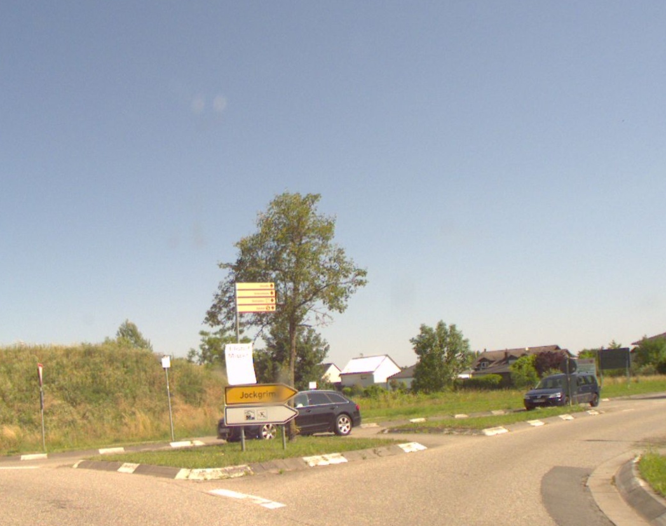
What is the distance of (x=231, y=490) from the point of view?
8.37 m

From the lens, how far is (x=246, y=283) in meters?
14.6

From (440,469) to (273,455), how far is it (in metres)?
2.80

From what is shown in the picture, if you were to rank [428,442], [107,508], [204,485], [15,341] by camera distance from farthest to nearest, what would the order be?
[15,341] > [428,442] > [204,485] > [107,508]

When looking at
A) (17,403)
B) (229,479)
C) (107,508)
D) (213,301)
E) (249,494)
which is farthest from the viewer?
(17,403)

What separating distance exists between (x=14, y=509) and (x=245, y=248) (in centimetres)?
903

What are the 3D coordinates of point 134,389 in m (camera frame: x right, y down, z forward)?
(-8.94, 5.49, 26.75)

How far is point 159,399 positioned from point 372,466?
58.8ft

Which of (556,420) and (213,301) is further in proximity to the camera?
(556,420)

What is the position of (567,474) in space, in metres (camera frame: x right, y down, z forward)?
(3.44, 3.21, 10.33)

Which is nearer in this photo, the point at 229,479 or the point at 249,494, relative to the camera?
the point at 249,494

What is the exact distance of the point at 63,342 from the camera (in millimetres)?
29149

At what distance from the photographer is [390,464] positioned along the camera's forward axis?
36.4 ft

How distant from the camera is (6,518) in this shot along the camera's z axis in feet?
19.8

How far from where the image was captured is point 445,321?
51.4m

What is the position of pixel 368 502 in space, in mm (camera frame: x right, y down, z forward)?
(438, 2879, 7646)

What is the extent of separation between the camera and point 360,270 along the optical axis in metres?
13.8

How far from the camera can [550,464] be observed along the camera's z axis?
1136 centimetres

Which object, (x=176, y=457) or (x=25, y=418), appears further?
(x=25, y=418)

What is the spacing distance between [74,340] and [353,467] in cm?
2347

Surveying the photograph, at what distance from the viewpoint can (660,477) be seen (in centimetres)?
879

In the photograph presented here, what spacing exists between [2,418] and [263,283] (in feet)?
51.2

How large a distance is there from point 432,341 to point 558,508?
1649 inches
